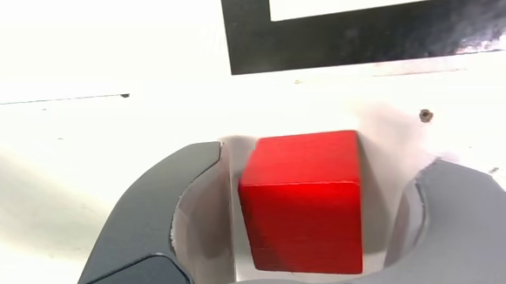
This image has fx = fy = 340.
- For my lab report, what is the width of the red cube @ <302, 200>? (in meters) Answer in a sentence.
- The real-world width of the red cube @ <302, 200> is close to 0.039 m.
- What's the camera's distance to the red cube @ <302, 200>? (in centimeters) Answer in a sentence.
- In camera coordinates, the red cube @ <302, 200> has a depth of 11.1 cm.
